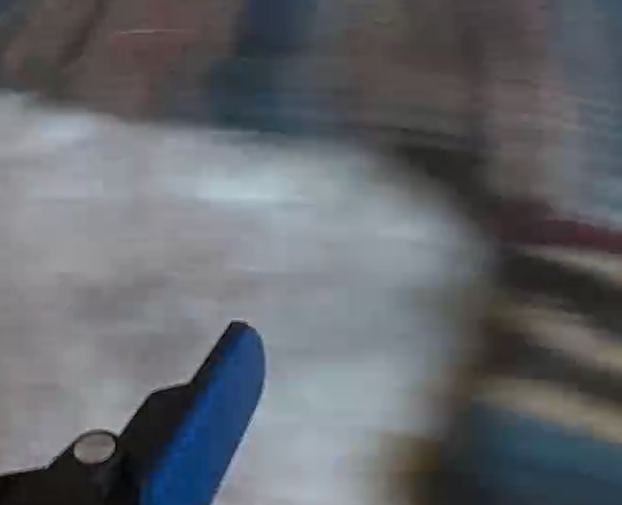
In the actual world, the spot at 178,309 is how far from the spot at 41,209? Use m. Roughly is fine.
0.05 m
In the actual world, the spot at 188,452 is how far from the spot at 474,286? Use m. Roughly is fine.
0.09 m
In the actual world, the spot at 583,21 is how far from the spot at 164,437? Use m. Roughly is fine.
0.16 m
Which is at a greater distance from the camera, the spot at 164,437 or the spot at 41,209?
the spot at 41,209
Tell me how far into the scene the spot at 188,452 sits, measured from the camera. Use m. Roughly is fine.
0.09 m
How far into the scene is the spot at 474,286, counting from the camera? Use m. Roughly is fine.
0.15 m
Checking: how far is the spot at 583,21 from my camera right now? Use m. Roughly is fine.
0.16 m
